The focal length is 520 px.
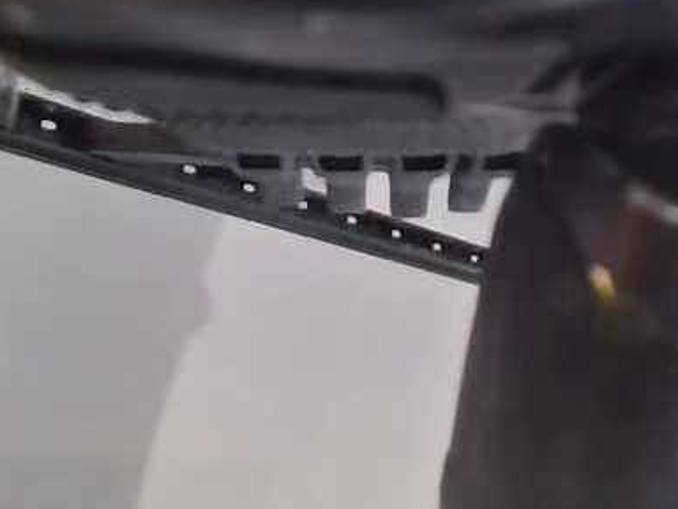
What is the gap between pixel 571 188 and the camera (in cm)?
5.0

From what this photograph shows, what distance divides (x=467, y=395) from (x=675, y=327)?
24 mm

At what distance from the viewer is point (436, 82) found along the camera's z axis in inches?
2.37

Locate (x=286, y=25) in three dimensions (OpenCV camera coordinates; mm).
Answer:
(-5, -23, 55)

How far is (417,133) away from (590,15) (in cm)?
2.5

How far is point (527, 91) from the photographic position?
0.194 ft

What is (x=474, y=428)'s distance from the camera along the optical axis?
5.9 cm

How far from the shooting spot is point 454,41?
0.055m

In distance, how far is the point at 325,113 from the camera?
6.9 cm

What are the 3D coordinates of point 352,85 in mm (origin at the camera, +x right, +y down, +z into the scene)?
(2, -20, 62)

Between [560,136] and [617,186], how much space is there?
0.037 feet

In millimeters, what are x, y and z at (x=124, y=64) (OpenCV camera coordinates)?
(-24, -21, 63)

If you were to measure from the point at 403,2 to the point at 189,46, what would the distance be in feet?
0.078

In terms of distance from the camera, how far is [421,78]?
60mm

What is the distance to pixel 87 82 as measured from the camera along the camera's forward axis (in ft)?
0.212

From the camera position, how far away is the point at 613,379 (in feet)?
0.153

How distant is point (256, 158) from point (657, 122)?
7.0 cm
